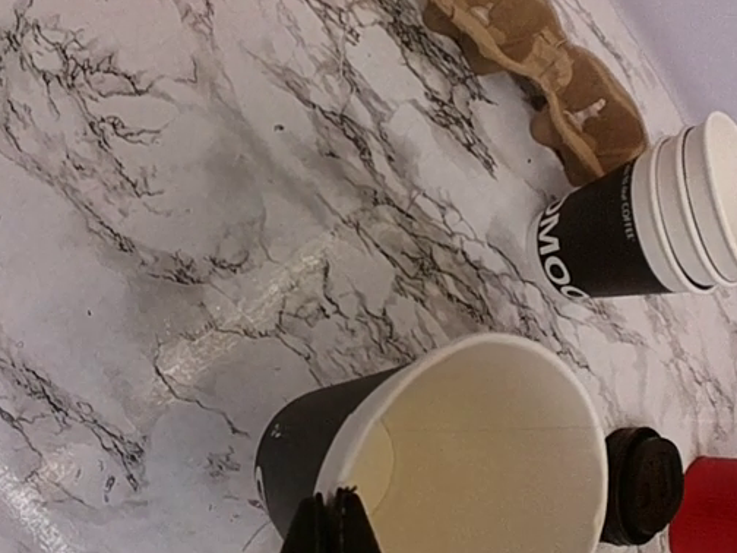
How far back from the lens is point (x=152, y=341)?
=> 210 mm
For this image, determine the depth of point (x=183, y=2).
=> 241 mm
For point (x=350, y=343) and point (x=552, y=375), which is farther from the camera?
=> Point (x=350, y=343)
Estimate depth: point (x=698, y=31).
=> 428 mm
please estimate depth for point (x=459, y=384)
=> 145 mm
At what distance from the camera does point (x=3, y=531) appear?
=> 162 mm
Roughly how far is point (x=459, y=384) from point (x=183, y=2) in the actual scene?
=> 245 mm
